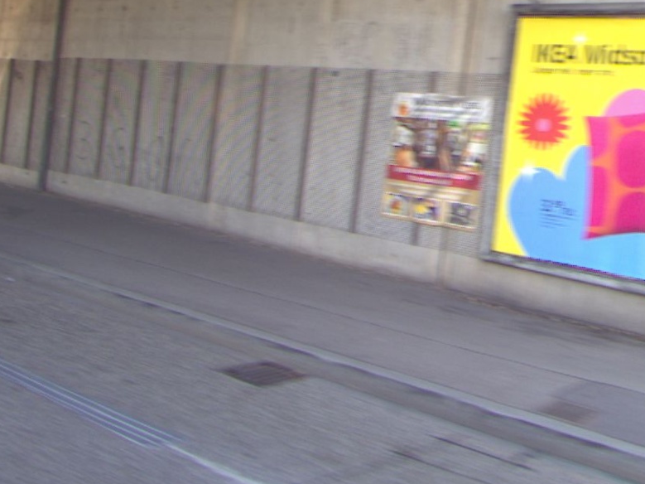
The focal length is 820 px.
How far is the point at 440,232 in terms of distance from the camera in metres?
9.60

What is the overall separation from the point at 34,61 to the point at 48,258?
8.61 metres

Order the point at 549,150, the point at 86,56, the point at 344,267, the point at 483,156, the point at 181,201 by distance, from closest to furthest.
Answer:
the point at 549,150
the point at 483,156
the point at 344,267
the point at 181,201
the point at 86,56

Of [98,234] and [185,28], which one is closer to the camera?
[98,234]

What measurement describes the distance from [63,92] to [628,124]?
1155 cm

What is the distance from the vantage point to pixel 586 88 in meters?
7.94

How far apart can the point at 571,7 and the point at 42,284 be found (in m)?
5.93

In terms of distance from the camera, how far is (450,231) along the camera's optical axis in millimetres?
9471

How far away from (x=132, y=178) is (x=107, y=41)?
2.53 metres

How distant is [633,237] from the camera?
7549 millimetres

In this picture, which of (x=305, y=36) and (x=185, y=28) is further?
(x=185, y=28)

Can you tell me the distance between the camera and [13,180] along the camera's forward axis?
17.5 metres

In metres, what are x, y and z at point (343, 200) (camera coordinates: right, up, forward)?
(0.29, 0.51, 10.75)

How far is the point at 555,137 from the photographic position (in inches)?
324

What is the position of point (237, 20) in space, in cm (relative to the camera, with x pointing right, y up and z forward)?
(-122, 318, 1253)

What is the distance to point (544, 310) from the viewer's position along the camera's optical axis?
332 inches

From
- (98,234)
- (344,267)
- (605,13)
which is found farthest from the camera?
(98,234)

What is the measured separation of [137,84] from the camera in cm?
1436

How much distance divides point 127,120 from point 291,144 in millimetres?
4232

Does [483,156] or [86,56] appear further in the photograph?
[86,56]

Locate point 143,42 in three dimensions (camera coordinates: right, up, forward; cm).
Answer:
(-287, 320, 1431)

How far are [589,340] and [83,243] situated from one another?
6490mm

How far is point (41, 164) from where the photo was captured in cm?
1650
